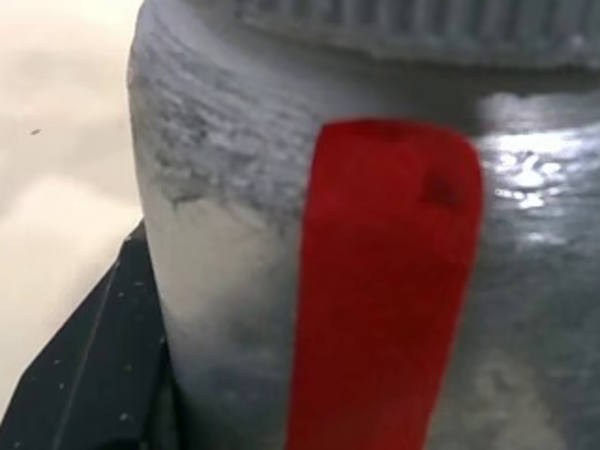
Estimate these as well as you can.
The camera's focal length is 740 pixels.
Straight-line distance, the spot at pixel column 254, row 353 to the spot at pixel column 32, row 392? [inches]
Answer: approx. 0.8 in
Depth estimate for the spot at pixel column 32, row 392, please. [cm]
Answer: approx. 6.2 cm
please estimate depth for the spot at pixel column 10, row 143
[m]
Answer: approx. 0.390 m
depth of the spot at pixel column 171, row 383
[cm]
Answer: approx. 6.4 cm
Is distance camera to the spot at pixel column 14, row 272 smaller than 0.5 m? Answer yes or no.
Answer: yes
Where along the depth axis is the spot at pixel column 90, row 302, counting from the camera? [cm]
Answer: approx. 7.0 cm
